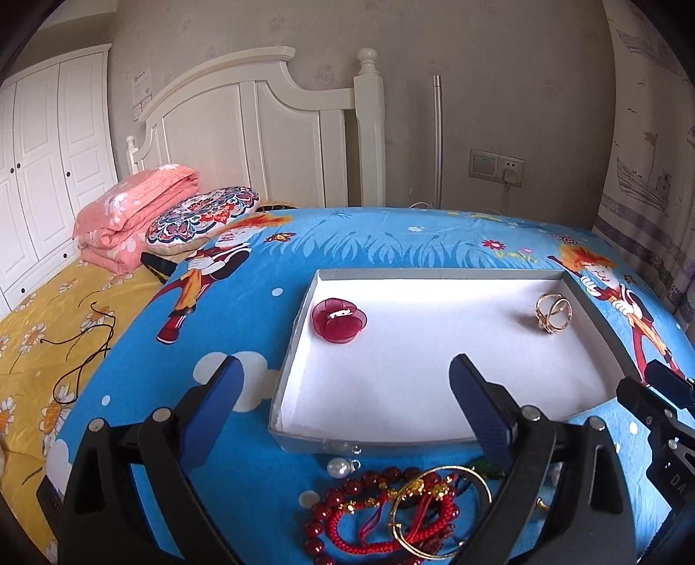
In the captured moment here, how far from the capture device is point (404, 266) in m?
0.32

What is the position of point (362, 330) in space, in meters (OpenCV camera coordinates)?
(0.013, 0.038, 0.228)

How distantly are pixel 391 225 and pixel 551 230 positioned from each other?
0.34m

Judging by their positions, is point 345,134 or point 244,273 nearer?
point 244,273

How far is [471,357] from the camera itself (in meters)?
0.20

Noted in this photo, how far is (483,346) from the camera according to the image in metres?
0.20

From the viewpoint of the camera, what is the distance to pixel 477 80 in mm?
532

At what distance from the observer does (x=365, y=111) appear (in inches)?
25.52

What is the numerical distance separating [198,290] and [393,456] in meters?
0.29

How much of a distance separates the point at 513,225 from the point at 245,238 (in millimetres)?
482

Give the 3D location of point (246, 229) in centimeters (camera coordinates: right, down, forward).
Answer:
(-17.2, -9.7, 43.1)

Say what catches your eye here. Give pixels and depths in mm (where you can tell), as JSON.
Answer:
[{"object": "gold ring", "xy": [551, 318]}, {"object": "red flower brooch", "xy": [339, 320], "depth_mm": 216}, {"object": "blue cartoon sheet", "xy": [269, 278], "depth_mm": 313}]

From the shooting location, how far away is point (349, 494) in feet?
0.38

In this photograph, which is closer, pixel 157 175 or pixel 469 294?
pixel 469 294

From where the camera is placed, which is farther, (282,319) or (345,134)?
(345,134)

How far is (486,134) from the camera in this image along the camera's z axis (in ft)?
2.02

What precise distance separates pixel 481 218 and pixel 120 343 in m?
0.59

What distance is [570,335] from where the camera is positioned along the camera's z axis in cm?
19.5
